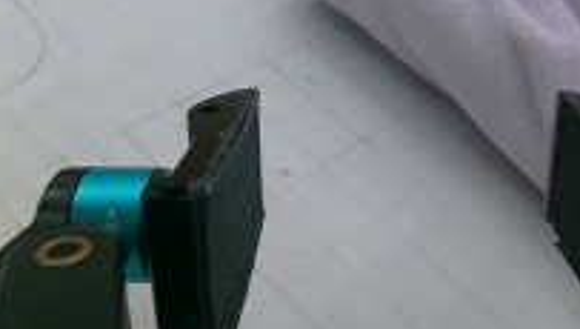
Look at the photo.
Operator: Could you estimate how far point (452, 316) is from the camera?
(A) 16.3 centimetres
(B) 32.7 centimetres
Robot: A
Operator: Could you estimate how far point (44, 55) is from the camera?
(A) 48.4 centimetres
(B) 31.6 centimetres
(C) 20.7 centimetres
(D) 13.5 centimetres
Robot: C
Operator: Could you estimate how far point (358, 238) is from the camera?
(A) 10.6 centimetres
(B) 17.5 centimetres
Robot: B
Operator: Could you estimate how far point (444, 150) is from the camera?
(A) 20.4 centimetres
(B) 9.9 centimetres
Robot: A
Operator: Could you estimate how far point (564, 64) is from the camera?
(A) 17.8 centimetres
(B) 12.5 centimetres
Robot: A
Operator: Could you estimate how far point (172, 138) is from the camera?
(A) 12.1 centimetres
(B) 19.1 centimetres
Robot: B
